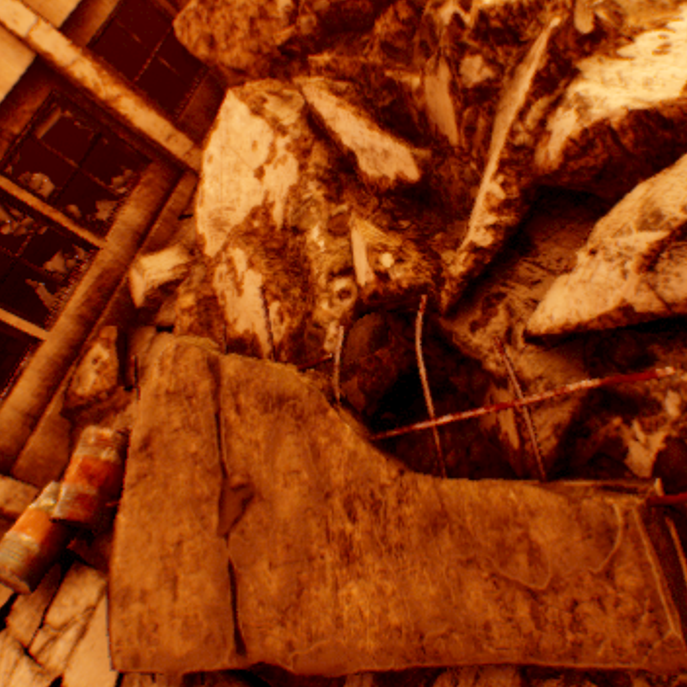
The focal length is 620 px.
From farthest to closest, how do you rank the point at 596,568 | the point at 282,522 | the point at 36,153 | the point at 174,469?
the point at 36,153 → the point at 174,469 → the point at 282,522 → the point at 596,568

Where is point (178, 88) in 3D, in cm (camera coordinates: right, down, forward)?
(-327, -512, 1200)

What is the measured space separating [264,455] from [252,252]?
8.28ft

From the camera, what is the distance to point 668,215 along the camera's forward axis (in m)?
2.71

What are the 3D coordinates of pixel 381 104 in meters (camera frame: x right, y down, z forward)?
(0.36, -2.26, 5.58)

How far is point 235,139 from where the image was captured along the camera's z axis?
21.2 feet

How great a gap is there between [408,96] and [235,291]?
2.51 metres

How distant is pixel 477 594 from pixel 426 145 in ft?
11.6

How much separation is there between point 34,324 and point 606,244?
284 inches

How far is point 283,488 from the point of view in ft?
12.6

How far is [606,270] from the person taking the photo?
2.94 m

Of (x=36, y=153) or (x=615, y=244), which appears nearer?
(x=615, y=244)

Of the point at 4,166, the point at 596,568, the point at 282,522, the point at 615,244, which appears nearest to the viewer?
the point at 596,568

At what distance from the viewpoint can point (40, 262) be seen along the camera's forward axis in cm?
1218

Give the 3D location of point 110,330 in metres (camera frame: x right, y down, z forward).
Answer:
(-2.97, -0.23, 8.21)

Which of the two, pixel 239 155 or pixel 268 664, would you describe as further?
pixel 239 155

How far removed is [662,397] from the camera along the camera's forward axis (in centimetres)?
323

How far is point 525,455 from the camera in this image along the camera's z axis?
3512 millimetres

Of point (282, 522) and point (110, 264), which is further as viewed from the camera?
point (110, 264)

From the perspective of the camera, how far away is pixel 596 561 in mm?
2674

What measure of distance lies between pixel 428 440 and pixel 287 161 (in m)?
3.03

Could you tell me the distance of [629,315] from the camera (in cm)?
295

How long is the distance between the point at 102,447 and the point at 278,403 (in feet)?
11.1
